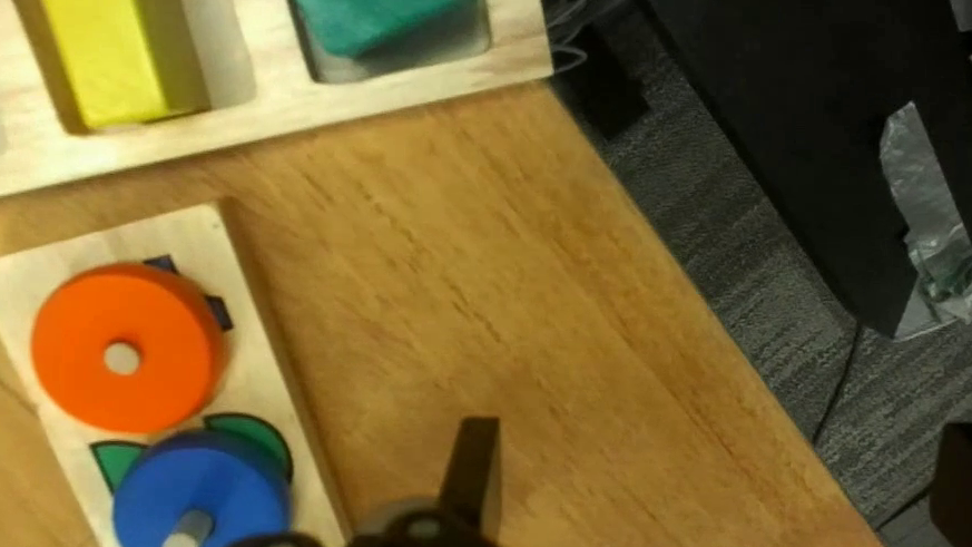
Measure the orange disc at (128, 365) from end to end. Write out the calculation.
Physical size: about 3.6 cm
Edge pixels: (128, 263), (128, 432)
Apparent size = 432 - 263 = 169 px
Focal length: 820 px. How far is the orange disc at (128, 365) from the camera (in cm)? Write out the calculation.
Distance = focal length * physical size / apparent size = 820 * 3.6 / 169 = 17.5 cm
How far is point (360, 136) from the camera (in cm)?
18.6
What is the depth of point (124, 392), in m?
0.17
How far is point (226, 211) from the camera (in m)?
0.18
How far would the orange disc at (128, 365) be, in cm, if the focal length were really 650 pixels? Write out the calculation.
Distance = focal length * physical size / apparent size = 650 * 3.6 / 169 = 13.8 cm
